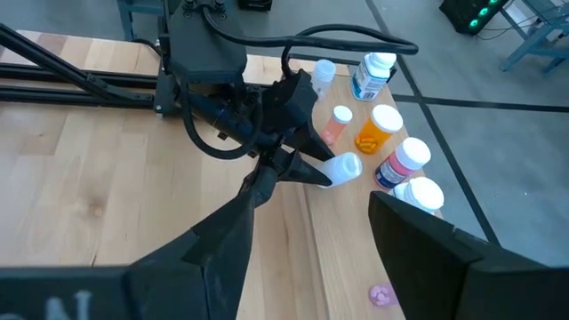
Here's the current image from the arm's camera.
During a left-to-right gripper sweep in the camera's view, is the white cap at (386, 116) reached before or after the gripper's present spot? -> after
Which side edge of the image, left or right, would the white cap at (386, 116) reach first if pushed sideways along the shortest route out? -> right
